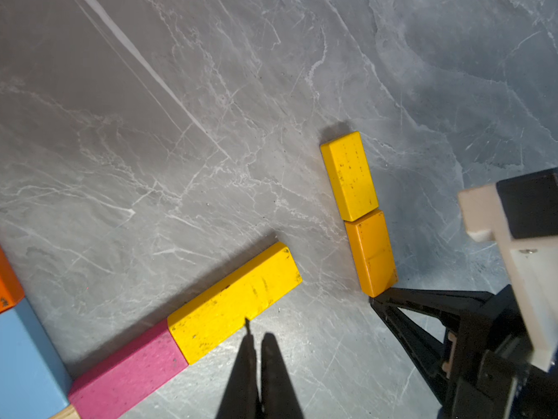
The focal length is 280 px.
<question>For the yellow brick located at <246, 293>, what's the left/right correction for the gripper? Round it. Reply in plain English.</question>
<answer>Roughly 1 cm to the left for the yellow brick located at <246, 293>.</answer>
<question>Is the yellow brick located at <246, 293> beyond where the jaws end up after a 10 cm advance along their pointing direction? Write 1 for yes and 0 for no.</question>
<answer>0</answer>
